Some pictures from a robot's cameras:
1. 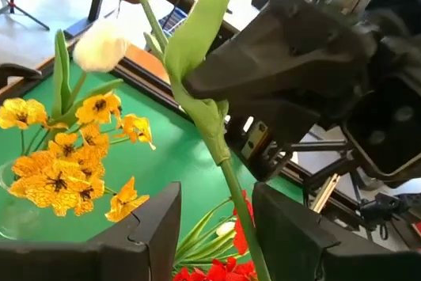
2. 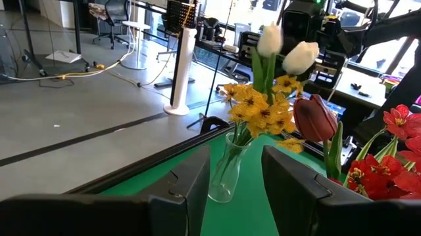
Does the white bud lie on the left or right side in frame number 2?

right

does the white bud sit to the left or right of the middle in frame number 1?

left

